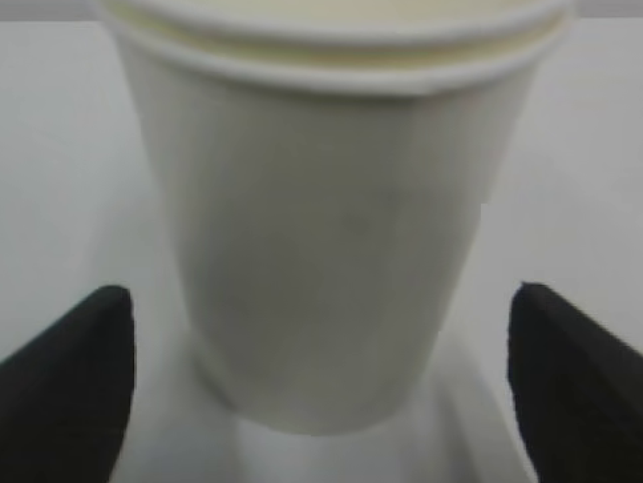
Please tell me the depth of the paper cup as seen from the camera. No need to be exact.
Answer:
Approximately 3 inches.
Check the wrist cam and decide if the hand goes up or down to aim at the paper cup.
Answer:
Up in the wrist-cam view.
